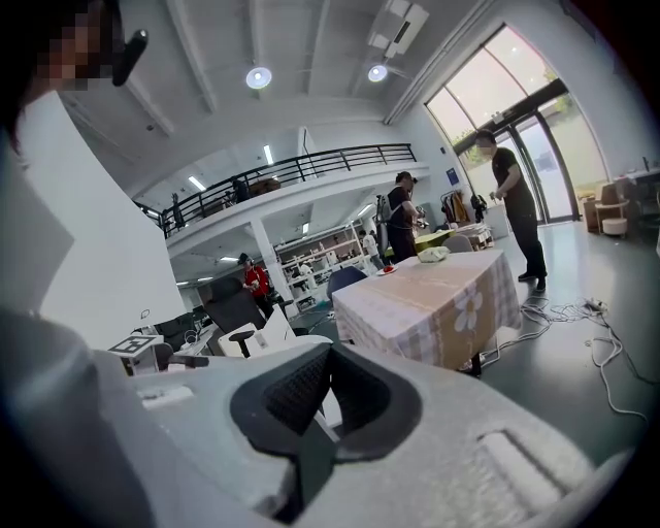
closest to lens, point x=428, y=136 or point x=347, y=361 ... point x=347, y=361
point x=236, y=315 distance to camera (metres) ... 1.2
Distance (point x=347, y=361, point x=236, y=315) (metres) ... 1.4
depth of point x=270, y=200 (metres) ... 3.1
